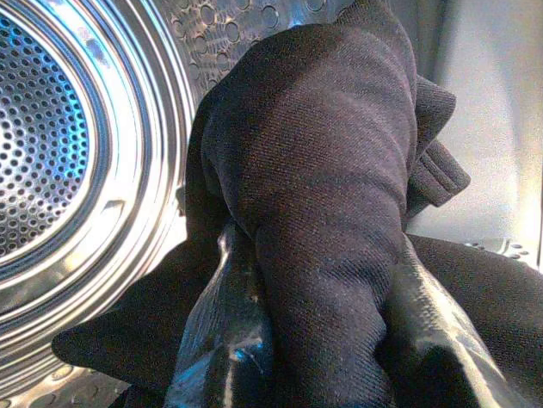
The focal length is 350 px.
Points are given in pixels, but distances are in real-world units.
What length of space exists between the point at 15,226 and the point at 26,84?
0.598 feet

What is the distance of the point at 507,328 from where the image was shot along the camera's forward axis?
76 mm

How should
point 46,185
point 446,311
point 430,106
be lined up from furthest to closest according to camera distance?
point 46,185, point 430,106, point 446,311

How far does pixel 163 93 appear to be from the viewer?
1.669 ft

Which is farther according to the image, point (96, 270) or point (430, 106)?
point (96, 270)

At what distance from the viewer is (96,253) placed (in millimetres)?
487

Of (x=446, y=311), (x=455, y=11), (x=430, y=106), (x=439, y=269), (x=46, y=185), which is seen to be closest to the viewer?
(x=446, y=311)

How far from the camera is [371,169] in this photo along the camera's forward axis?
6.6 centimetres

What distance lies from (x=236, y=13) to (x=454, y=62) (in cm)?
27.7

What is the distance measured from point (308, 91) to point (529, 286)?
0.233 feet

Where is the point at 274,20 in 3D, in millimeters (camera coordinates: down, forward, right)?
(-203, 385, 4)

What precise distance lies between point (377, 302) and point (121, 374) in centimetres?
6.8

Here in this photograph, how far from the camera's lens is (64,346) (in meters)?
0.10

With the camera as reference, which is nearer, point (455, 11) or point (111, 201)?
point (455, 11)

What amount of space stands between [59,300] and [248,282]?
477 millimetres

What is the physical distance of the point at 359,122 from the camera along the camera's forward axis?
71 mm

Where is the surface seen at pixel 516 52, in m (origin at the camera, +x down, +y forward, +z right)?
(-0.086, 0.195, 0.139)

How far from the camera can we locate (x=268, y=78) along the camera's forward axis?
74 millimetres

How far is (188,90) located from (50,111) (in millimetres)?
186

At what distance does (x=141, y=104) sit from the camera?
51.4cm

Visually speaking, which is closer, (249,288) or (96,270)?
(249,288)

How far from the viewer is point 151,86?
506 mm

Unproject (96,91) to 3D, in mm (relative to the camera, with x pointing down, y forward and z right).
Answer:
(-158, 493, -246)
